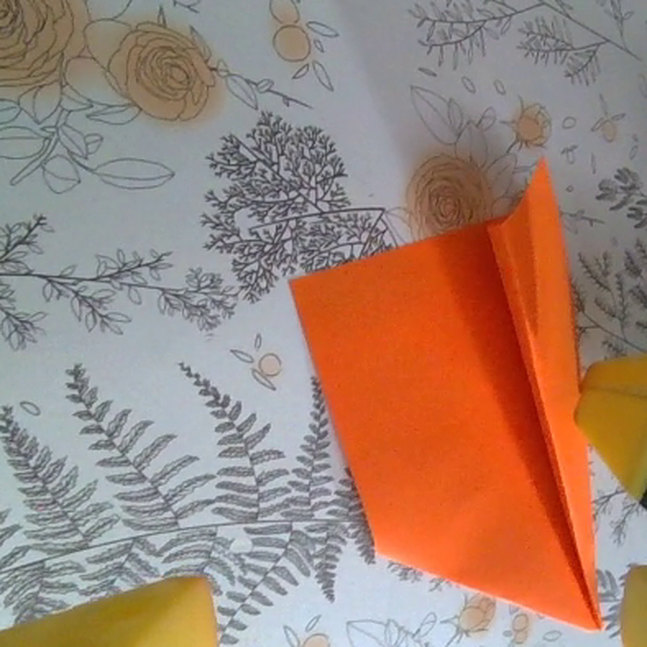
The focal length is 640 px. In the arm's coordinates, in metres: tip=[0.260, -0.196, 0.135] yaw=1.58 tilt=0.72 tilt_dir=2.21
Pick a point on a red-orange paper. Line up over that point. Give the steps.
Red-orange paper: at (442, 335)
Where the gripper would land: (184, 470)
Error right in the image ≈ 0.094 m
Error up in the image ≈ 0.039 m
Image right, in the arm's axes = (cos(yaw), sin(yaw)) = (cos(1.58), sin(1.58)) = (-0.009, 1.000)
Image up, in the arm's axes = (-sin(yaw), cos(yaw)) = (-1.000, -0.009)
Move = error right × image right + error up × image up = 0.094 × (-0.009, 1.000) + 0.039 × (-1.000, -0.009) = (-0.040, 0.094) m
Target = tip + move = (0.260, -0.196) + (-0.040, 0.094) = (0.220, -0.102) m
Length of the move = √((-0.040)² + 0.094²) = 0.102 m
Lined up to begin with (within 0.02 m)? 0.102 ≥ 0.02, so no
